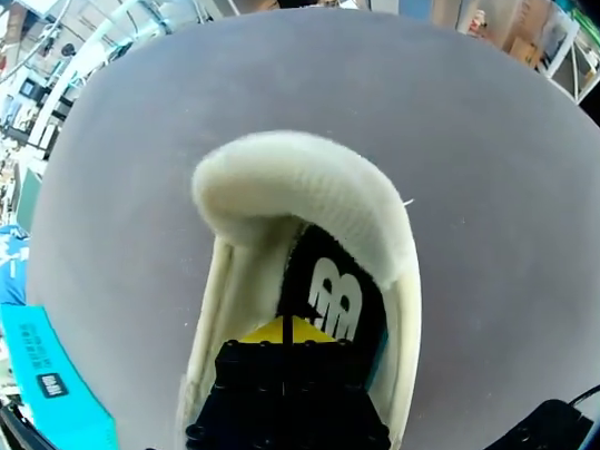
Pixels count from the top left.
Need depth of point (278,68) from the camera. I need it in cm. 19.2
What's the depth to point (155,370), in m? 0.168
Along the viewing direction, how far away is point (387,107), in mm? 159
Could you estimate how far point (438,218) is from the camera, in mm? 138
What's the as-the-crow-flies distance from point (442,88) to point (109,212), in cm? 37.7
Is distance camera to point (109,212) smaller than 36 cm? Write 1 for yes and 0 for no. 1
